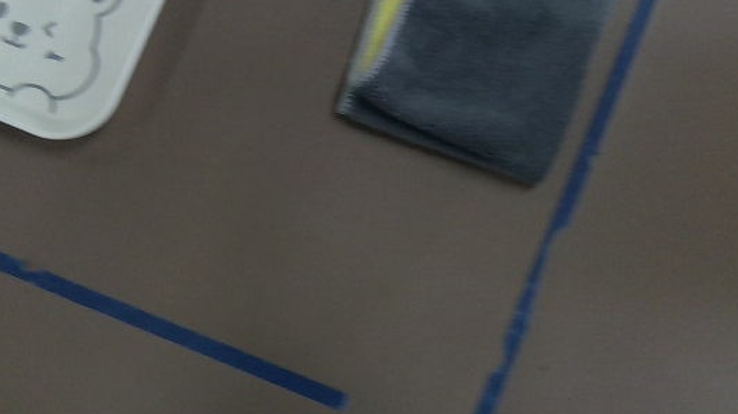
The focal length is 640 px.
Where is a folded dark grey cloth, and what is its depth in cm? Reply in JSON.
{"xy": [493, 57], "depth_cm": 35.4}
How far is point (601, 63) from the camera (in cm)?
36.8
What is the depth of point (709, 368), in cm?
34.9
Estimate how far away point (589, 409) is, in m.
0.347
